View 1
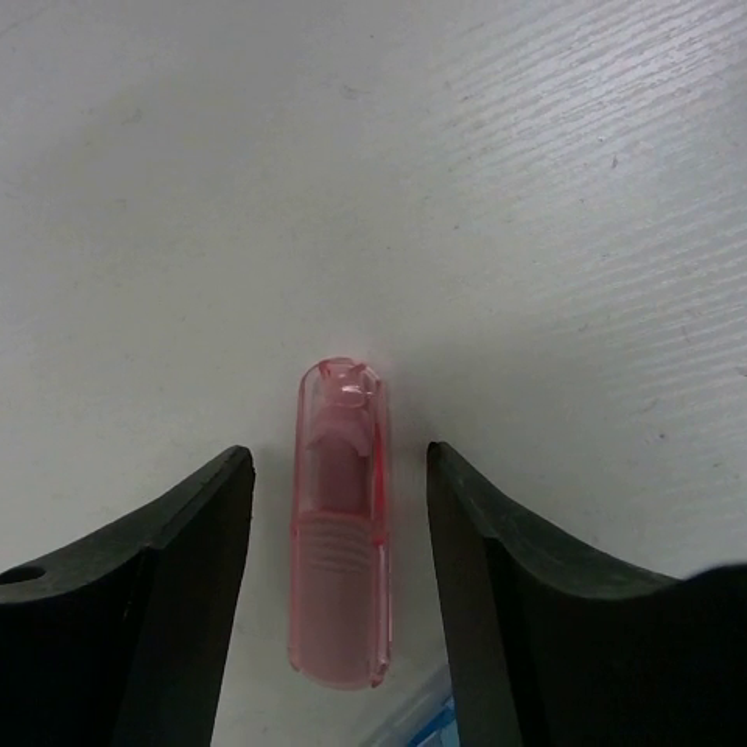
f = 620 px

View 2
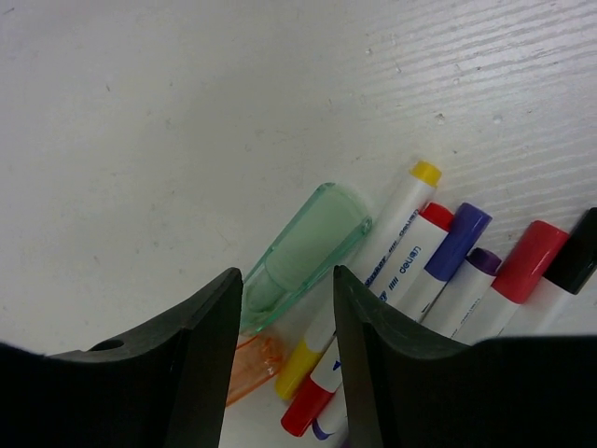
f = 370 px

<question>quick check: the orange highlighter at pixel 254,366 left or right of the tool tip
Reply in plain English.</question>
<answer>Pretty sure it's left.</answer>
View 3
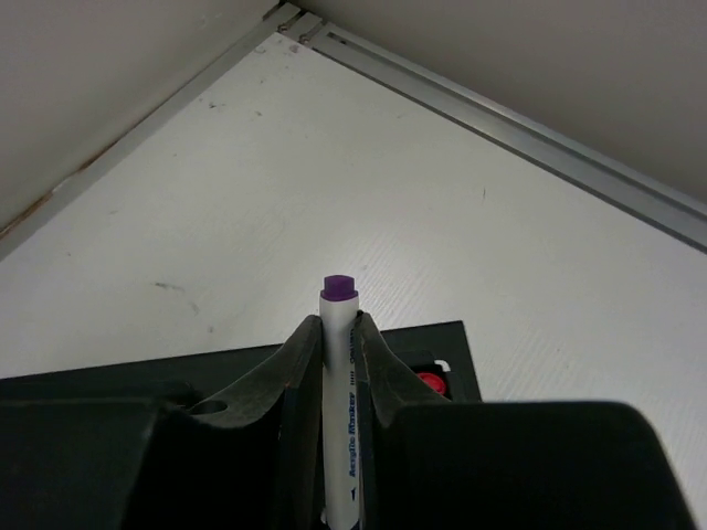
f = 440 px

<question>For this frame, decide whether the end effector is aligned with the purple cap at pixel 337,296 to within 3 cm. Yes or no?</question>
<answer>yes</answer>
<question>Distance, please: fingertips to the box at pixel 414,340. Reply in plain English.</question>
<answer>The fingertips are 4.5 cm from the box at pixel 414,340.</answer>
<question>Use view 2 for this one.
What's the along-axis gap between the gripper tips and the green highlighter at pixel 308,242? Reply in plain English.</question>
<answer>About 1.3 cm along the axis.</answer>
